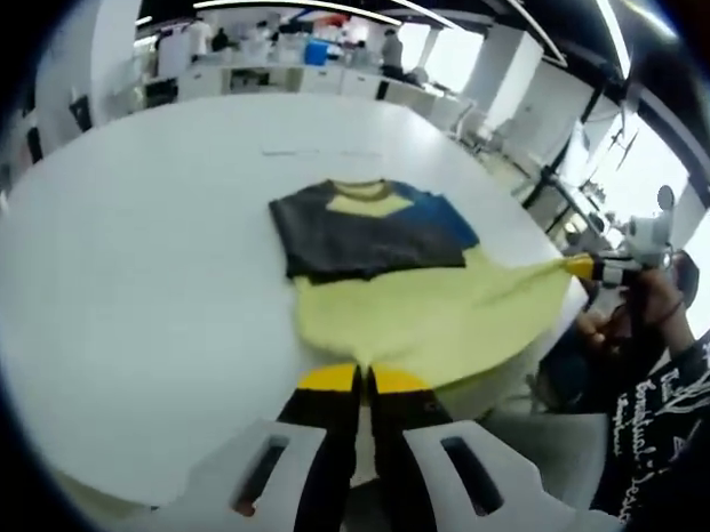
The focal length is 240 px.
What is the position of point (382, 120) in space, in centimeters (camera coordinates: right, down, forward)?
(9.9, -54.2, 78.5)

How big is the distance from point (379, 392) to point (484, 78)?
4.976 m

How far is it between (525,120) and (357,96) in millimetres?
3533

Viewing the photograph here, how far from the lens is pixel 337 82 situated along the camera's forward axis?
1834 mm

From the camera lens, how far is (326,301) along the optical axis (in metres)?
0.281

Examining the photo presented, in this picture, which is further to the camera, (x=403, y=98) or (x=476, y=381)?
(x=403, y=98)

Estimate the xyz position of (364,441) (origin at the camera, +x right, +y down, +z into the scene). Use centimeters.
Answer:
(0.8, 17.1, 19.1)

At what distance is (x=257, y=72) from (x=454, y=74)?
3.888m

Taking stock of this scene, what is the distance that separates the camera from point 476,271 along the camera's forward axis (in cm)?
37.7

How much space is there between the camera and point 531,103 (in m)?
2.862

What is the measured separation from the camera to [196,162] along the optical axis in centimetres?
39.4

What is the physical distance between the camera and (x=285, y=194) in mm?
386

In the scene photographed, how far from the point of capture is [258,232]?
323mm

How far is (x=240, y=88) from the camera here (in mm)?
2966

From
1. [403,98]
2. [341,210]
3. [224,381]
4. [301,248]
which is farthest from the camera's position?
[403,98]

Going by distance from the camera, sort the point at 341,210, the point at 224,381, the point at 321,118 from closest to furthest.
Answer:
the point at 224,381
the point at 341,210
the point at 321,118

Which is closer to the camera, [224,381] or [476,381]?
[224,381]

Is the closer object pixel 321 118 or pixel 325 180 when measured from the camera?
pixel 325 180

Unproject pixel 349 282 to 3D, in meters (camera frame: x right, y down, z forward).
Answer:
(-0.007, 0.021, 0.305)

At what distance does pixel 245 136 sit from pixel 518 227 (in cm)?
74.6

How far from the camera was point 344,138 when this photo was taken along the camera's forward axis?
1.925 feet

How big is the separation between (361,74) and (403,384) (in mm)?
2611

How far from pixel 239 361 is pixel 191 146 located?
516 mm
